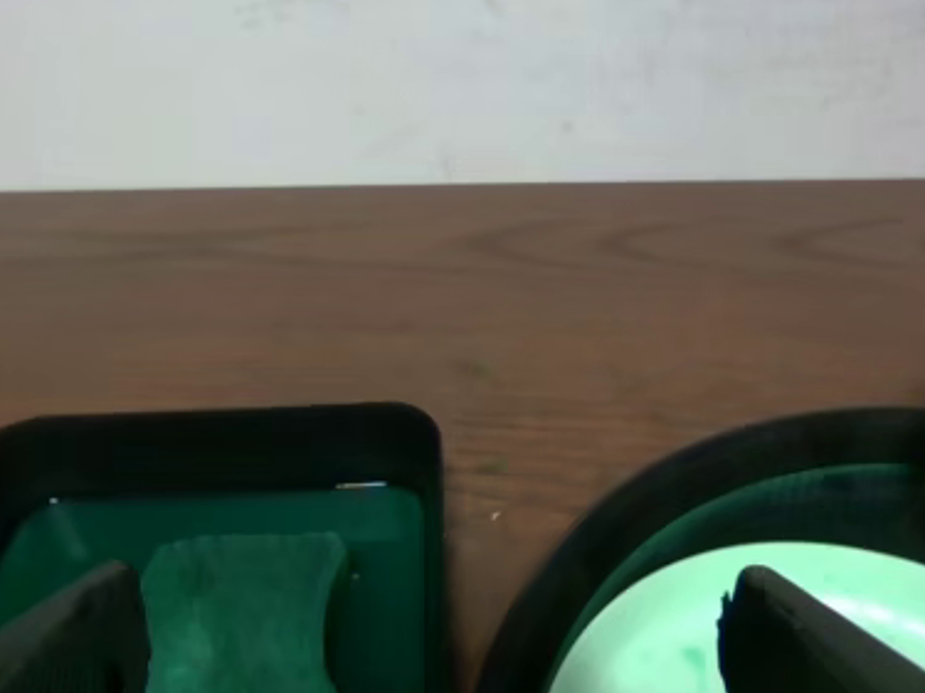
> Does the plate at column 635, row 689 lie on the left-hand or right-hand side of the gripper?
right
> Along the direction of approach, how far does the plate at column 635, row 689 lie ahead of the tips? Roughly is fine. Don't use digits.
ten centimetres
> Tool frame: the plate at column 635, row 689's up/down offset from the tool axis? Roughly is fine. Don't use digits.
down: fourteen centimetres
